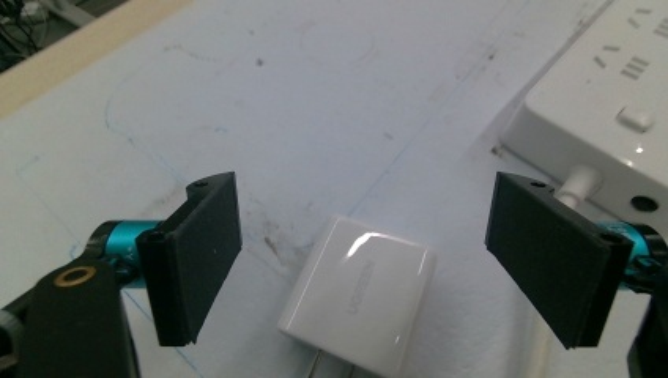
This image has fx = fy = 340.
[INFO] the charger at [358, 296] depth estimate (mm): 121
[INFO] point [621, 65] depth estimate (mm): 170
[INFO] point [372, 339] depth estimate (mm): 115
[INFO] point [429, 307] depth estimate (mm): 145
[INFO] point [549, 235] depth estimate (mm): 80
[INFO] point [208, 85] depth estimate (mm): 216
